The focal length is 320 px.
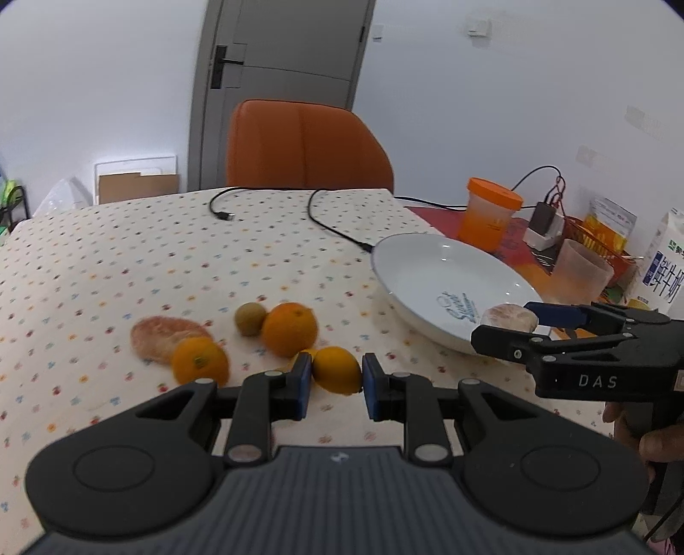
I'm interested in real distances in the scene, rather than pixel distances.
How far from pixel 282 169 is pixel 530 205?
729 mm

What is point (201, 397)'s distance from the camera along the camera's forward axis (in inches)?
3.23

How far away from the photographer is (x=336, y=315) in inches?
11.39

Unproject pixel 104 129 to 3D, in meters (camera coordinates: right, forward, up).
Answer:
(-1.174, 1.128, 0.778)

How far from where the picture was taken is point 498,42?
2.470ft

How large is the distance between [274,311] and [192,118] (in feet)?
5.08

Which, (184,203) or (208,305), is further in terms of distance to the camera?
(184,203)

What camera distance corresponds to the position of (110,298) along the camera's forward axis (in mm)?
242

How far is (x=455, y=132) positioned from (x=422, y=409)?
122.5 cm

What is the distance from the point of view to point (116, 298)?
0.24 m

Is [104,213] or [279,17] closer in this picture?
[104,213]

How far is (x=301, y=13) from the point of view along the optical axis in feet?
3.92

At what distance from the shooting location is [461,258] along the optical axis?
390 mm

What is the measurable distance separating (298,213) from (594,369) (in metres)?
0.44

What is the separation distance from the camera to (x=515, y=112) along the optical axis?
2.613ft

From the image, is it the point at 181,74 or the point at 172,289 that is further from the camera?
the point at 181,74

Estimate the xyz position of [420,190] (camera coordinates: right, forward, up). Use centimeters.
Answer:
(34.9, 128.3, 40.4)
